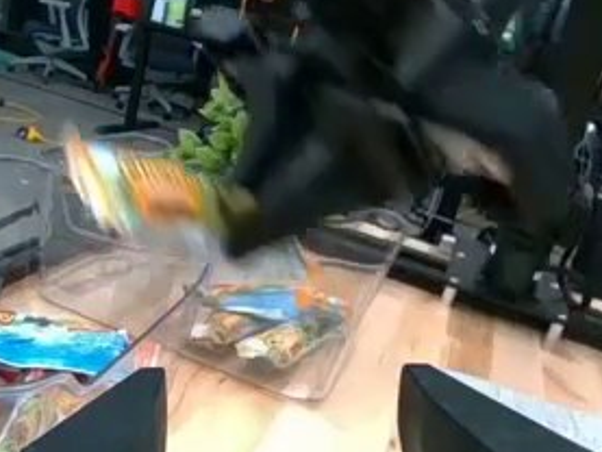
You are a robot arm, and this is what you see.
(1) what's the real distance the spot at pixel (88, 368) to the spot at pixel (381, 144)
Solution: 206 mm
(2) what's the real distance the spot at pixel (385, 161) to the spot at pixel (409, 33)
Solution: 48 mm
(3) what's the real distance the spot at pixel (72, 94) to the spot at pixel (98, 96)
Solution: 226 mm
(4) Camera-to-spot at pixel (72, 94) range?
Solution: 5438 mm
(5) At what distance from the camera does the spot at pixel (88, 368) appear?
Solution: 373 mm
